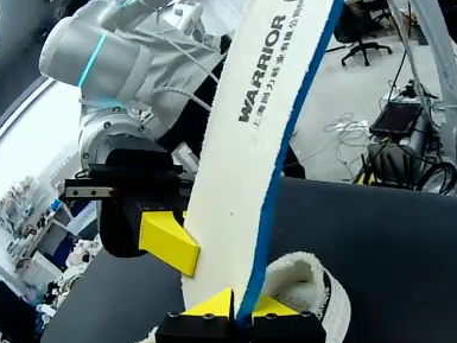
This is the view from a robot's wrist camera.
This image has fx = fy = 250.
### Seen from the camera, which is farther off, the spot at <318, 154> or the insole at <265, 100>?
A: the spot at <318, 154>
B: the insole at <265, 100>
A

### Seen from the camera, which is farther off, the spot at <233, 102> or the spot at <316, 80>?
A: the spot at <233, 102>
B: the spot at <316, 80>
B

### Seen from the camera, which is farther off, the spot at <270, 323> or the spot at <92, 216>?
A: the spot at <270, 323>
B: the spot at <92, 216>
B

### Seen from the camera, which is farther off, the spot at <249, 210> or the spot at <207, 12>?
A: the spot at <207, 12>
B: the spot at <249, 210>
A

